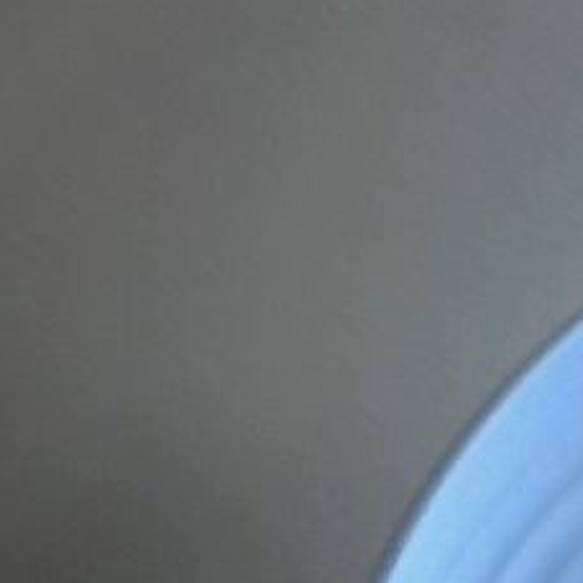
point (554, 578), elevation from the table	3.2 inches
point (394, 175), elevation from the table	0.0 inches
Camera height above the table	9.4 inches
